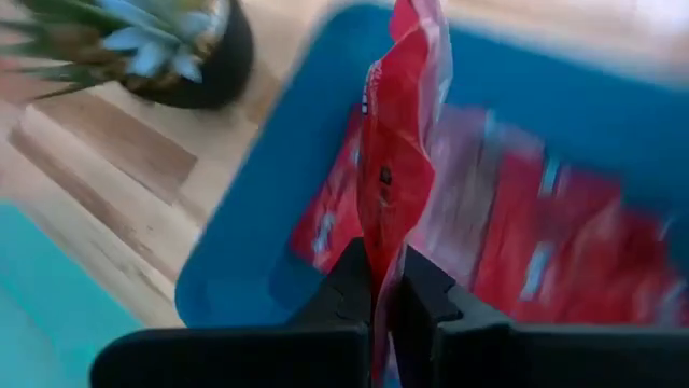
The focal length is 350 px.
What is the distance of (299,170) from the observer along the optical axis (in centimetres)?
21.2

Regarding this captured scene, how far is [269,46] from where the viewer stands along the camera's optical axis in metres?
0.279

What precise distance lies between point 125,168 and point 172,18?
0.525 ft

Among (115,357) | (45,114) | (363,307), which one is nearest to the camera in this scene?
(115,357)

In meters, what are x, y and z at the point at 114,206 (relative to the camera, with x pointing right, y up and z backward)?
(-0.198, -0.010, -0.289)

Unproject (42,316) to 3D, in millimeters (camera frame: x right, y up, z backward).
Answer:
(-254, -100, -284)

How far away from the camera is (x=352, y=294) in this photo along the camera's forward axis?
6.9cm

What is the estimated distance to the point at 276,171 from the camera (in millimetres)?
195

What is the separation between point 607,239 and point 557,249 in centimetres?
2.4

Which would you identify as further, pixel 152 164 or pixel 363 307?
pixel 152 164

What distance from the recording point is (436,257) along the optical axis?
191 mm

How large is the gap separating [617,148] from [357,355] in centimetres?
19.3

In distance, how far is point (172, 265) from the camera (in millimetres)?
258

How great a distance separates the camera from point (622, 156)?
17.3 centimetres

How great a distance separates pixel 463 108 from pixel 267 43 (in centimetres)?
16.9

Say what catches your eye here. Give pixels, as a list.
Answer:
- red candy (397,140)

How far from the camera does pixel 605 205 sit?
0.171 meters

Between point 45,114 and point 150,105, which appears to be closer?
point 150,105
